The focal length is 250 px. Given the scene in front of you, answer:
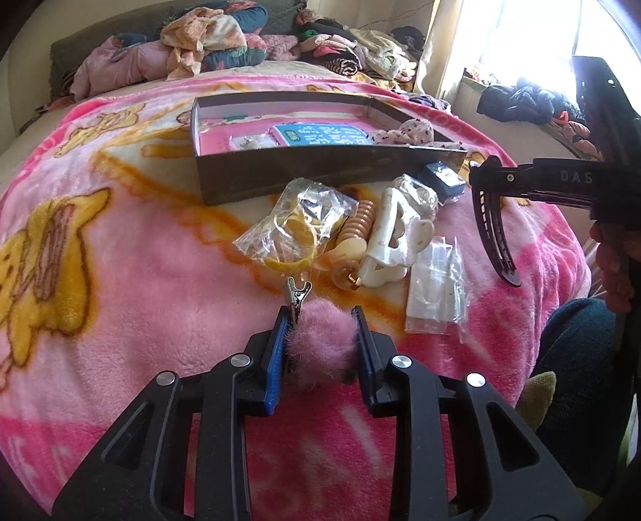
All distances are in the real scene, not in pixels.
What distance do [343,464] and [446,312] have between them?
4.05 inches

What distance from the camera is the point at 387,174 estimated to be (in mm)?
223

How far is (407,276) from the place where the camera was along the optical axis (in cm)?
16.2

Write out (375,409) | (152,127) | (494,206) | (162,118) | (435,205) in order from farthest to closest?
(162,118) → (152,127) → (435,205) → (494,206) → (375,409)

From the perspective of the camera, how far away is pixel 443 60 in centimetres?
119.5

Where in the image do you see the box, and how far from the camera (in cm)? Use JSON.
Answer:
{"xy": [320, 159], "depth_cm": 17.9}

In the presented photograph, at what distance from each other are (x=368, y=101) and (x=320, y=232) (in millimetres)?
362

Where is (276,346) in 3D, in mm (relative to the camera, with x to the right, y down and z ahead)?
(-15, 30, 83)

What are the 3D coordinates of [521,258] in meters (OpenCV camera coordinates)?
(0.186, 0.000, 0.175)

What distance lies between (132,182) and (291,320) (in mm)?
207

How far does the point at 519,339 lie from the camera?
127 millimetres

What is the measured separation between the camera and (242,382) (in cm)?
6.9

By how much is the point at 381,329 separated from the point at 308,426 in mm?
67

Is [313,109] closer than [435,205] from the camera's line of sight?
No

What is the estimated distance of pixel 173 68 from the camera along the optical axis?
0.69 meters

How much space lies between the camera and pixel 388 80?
1.42 m

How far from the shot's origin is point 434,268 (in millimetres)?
159

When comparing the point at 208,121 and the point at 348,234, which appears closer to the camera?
the point at 348,234
